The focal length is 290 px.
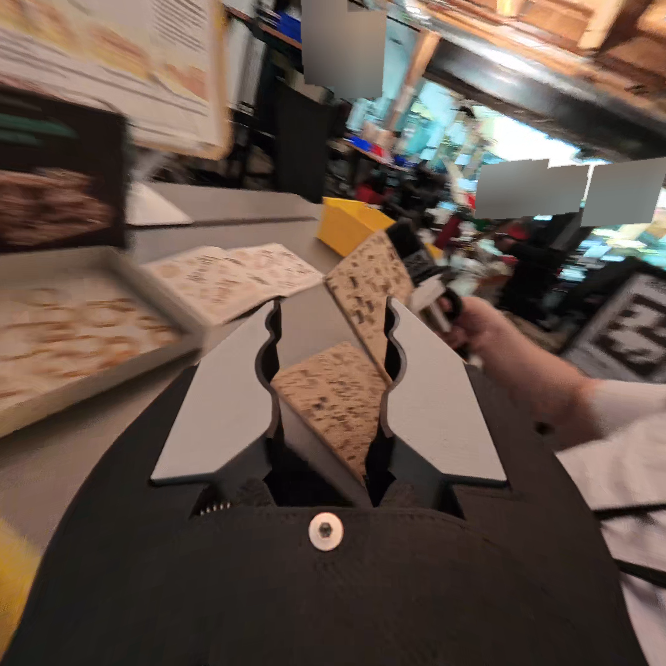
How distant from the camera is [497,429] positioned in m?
0.07

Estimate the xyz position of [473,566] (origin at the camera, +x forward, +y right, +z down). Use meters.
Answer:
(0.047, 0.022, 0.036)

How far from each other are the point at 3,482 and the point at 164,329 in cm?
17.5

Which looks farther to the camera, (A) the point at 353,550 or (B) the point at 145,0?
(B) the point at 145,0

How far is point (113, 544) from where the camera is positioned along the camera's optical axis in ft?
0.17

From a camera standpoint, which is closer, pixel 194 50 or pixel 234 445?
pixel 234 445

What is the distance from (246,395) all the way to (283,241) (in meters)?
0.63

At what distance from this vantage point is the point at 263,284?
46.9 cm

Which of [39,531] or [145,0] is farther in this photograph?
[145,0]

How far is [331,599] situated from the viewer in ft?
0.14

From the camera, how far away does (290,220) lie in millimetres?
782

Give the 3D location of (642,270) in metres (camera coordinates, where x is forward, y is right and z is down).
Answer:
(0.684, 0.730, -0.150)

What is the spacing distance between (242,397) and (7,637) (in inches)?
7.60

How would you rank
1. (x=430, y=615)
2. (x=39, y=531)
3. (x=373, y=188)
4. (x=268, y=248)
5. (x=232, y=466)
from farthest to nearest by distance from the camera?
(x=373, y=188), (x=268, y=248), (x=39, y=531), (x=232, y=466), (x=430, y=615)

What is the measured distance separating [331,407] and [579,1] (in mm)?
6908

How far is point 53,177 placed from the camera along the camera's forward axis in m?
0.29

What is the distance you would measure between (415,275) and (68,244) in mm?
428

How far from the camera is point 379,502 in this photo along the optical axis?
0.29 m

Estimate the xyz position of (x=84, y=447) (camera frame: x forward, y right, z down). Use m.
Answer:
(0.225, -0.187, 0.085)

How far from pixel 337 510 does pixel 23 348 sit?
13.27 inches

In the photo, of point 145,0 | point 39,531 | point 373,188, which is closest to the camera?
point 39,531

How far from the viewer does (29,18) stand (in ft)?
0.93

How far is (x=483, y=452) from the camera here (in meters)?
0.07
